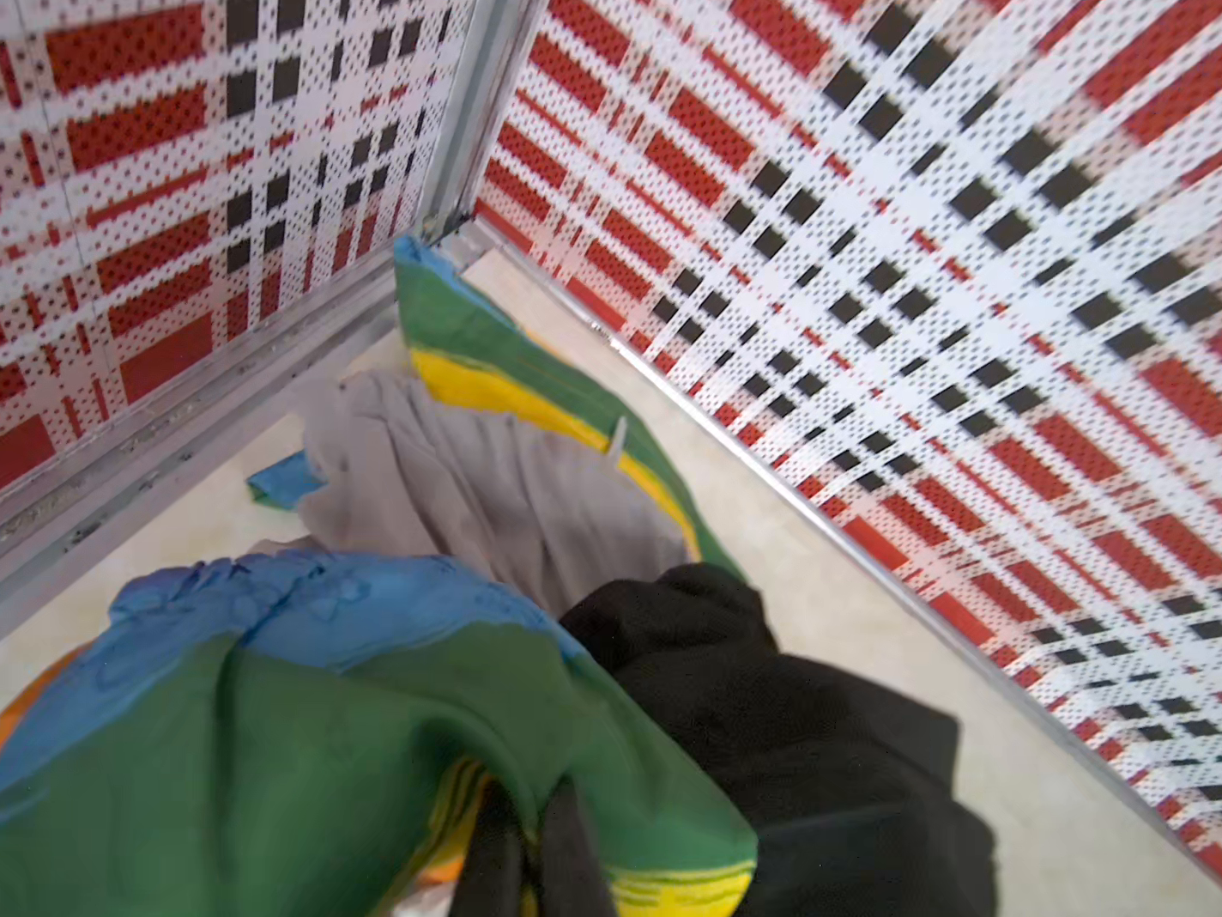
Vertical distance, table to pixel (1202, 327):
0.26 meters.
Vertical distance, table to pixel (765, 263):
0.12 meters.
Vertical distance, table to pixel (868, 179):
0.21 meters.
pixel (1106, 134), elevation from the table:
0.30 meters.
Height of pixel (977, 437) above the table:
0.13 meters.
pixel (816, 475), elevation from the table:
0.00 meters.
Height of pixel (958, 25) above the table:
0.29 meters.
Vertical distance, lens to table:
0.34 meters.
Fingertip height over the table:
0.24 meters.
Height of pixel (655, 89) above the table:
0.16 meters.
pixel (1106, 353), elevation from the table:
0.22 meters.
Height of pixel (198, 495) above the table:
0.00 meters.
